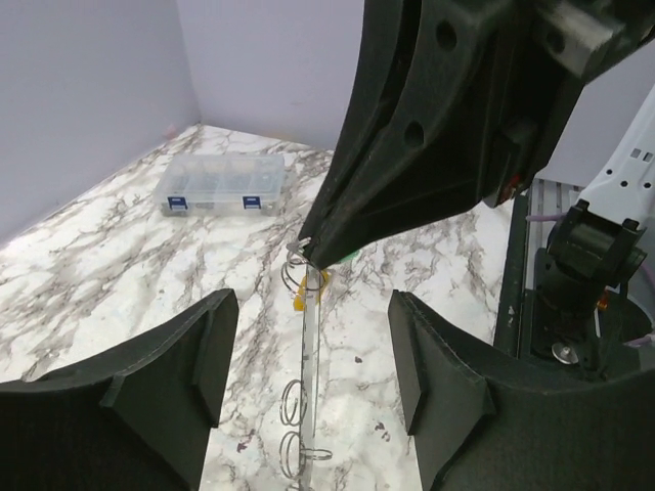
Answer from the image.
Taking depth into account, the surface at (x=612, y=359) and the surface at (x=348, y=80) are 62.0 centimeters apart.
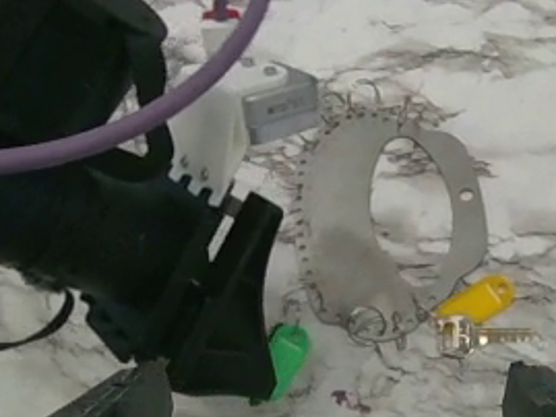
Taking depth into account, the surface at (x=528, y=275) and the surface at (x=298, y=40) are 26.1 centimeters apart.
